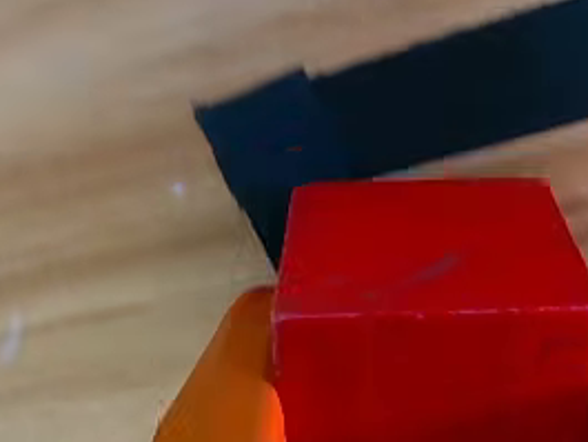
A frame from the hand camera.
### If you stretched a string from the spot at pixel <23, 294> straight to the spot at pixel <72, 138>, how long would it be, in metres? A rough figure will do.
0.04 metres.

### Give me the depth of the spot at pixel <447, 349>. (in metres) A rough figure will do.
0.11 metres.

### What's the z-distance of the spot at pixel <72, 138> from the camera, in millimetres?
152 millimetres.

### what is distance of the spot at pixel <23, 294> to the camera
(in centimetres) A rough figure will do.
17 centimetres.

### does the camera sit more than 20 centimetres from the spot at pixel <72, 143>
No.

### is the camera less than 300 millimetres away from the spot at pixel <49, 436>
Yes.

